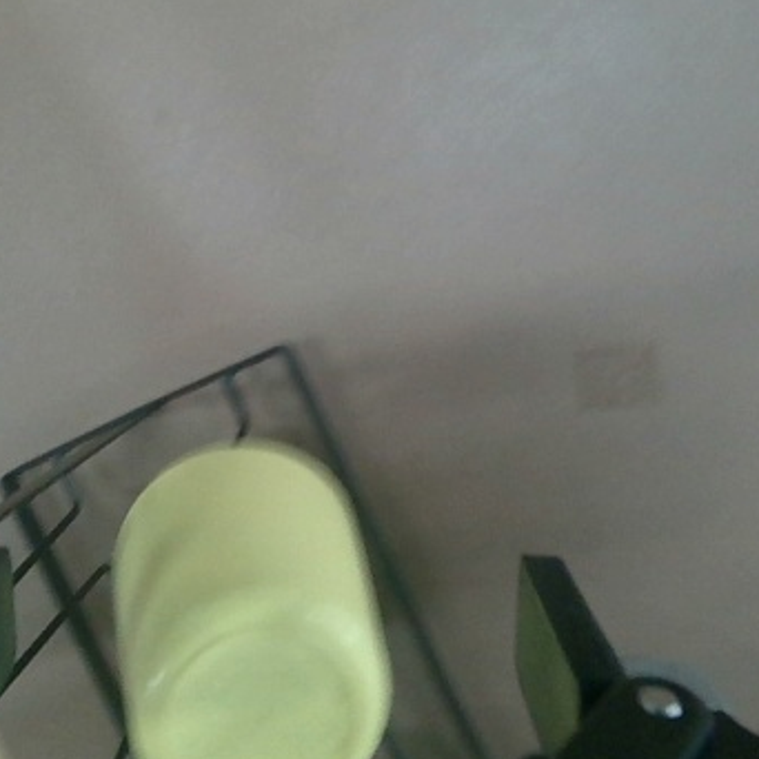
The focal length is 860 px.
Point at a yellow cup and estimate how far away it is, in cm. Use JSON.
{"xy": [258, 684], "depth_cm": 18.3}
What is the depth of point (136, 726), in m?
0.18
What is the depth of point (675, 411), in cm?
32.3
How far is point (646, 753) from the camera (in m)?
0.10
